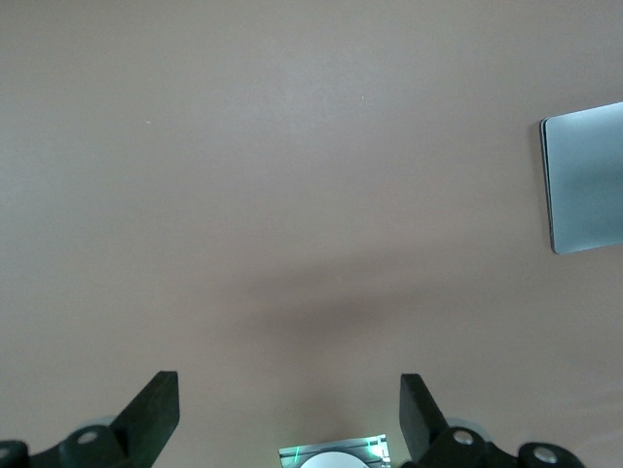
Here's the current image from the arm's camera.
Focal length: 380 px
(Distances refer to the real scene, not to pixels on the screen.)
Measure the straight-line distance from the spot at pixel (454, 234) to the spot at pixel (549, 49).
29.5 cm
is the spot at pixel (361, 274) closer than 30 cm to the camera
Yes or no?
no
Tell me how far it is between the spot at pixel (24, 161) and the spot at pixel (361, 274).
56.2 cm
